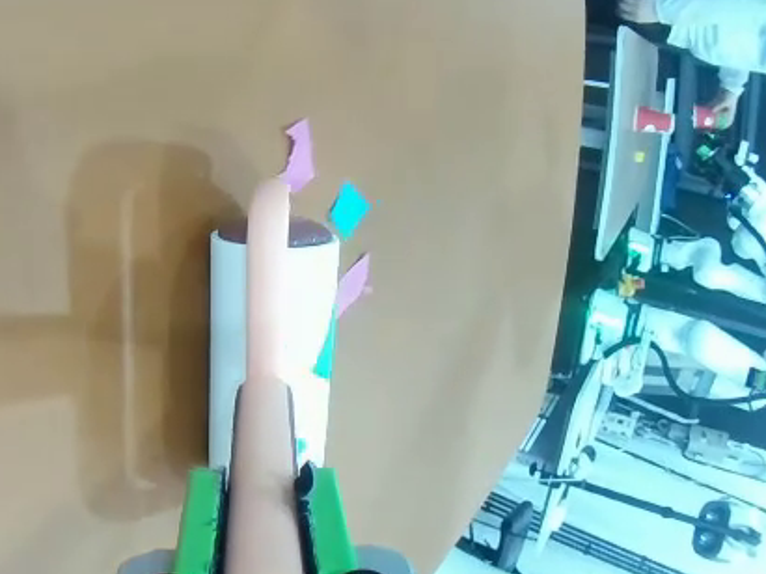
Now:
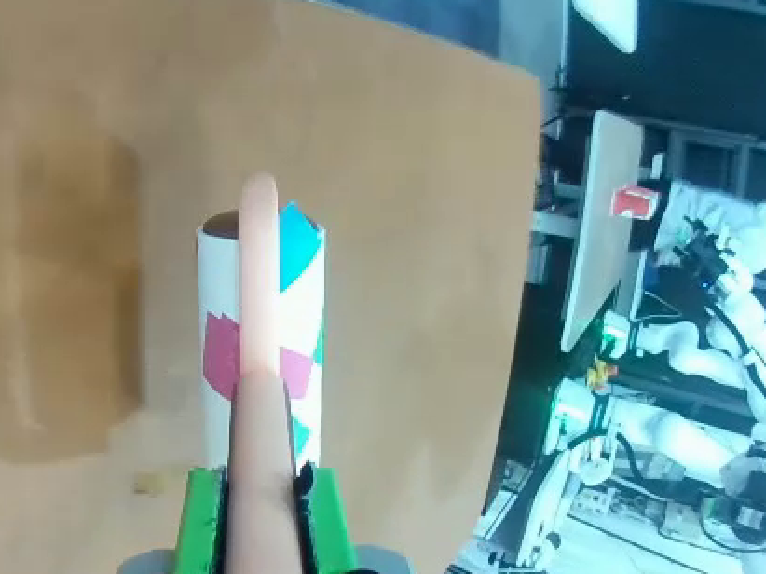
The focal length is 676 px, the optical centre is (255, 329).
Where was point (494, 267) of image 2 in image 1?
[555, 149]
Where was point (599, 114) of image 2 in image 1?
[622, 30]
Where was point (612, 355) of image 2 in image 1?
[639, 269]
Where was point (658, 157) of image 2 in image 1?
[671, 81]
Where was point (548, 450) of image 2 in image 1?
[584, 359]
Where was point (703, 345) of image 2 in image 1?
[726, 260]
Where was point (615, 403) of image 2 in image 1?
[648, 311]
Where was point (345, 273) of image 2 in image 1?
[457, 122]
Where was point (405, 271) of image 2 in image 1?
[496, 133]
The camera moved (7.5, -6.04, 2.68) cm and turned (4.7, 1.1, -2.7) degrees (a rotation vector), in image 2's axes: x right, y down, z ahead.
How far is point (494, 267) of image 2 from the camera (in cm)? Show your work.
In image 1: (555, 149)
Lens distortion: too large to triangulate
Depth ≈ 64.8 cm
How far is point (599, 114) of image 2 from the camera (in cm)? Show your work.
In image 1: (622, 30)
Lens distortion: too large to triangulate
Depth ≈ 138.4 cm
